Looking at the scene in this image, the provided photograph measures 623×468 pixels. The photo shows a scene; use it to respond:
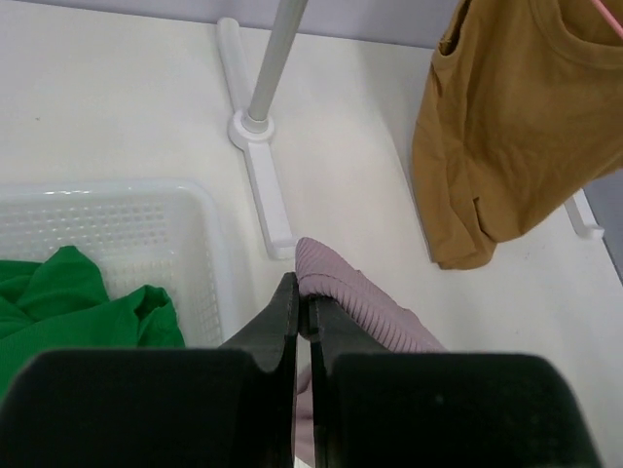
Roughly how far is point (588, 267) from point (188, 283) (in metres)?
0.617

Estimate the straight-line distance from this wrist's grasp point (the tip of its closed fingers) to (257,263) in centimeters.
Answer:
31.9

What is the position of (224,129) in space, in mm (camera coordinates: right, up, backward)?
(-122, 148, -520)

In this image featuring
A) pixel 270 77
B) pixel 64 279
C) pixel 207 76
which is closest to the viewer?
pixel 64 279

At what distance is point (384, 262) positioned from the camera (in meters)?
0.510

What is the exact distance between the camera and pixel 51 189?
0.323m

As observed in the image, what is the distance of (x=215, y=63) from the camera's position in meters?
0.556

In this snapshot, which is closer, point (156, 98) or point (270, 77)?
point (270, 77)

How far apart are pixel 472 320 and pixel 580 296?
21.0 cm

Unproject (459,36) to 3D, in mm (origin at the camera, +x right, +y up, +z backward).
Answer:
(168, 229, -429)

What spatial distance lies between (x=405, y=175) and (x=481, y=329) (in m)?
0.245

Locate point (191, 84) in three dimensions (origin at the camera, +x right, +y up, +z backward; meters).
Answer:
(-0.171, 0.216, -0.531)

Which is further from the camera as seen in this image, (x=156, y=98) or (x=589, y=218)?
(x=589, y=218)

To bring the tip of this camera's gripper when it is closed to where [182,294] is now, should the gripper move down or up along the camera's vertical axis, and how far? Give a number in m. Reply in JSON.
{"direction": "down", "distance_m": 0.044}

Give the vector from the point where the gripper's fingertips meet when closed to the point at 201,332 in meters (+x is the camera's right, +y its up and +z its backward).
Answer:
(-0.111, -0.077, -0.233)

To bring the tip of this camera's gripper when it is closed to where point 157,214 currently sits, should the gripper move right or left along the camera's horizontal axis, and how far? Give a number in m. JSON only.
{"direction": "left", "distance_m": 0.154}

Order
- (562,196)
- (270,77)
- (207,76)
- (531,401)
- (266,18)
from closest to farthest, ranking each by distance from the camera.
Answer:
(531,401)
(270,77)
(562,196)
(207,76)
(266,18)

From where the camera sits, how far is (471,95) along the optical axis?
1.685 ft

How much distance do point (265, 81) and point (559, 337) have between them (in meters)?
0.533

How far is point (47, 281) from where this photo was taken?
14.33 inches

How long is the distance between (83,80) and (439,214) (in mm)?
509

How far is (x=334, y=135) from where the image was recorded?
568mm

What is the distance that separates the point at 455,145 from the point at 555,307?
28.4 centimetres

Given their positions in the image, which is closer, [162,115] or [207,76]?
[162,115]

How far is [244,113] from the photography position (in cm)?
49.2

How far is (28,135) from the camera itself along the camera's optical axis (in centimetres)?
44.3

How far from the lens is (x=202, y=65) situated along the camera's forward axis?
548 mm
